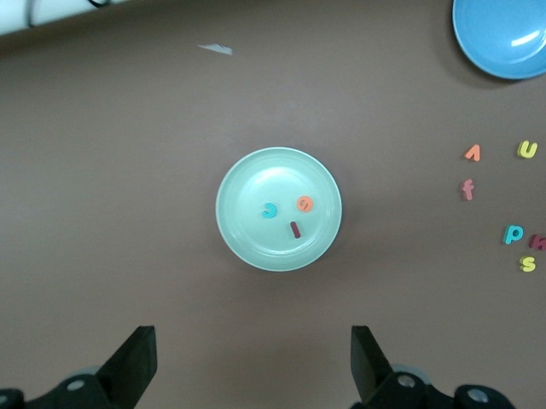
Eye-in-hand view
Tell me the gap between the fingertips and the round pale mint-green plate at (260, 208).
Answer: roughly 38.1 centimeters
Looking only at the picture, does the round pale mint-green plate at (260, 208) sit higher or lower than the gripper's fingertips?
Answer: higher
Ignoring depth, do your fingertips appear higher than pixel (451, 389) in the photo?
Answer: yes
